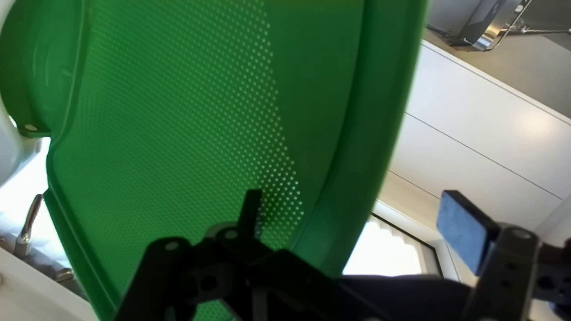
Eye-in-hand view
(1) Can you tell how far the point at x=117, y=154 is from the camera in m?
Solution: Roughly 0.201 m.
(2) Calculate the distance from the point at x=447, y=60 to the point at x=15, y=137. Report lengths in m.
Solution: Roughly 1.593 m.
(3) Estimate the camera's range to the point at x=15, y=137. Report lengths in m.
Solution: Roughly 0.232 m.
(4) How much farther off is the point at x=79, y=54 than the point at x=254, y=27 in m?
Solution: 0.061 m behind.
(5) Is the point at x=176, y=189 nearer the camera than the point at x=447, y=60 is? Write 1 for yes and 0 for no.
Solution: 1
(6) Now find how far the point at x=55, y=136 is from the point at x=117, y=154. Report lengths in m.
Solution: approx 0.070 m
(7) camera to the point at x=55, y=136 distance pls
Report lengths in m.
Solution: Roughly 0.233 m.
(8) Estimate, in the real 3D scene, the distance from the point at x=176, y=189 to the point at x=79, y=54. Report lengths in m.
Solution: About 0.112 m apart.
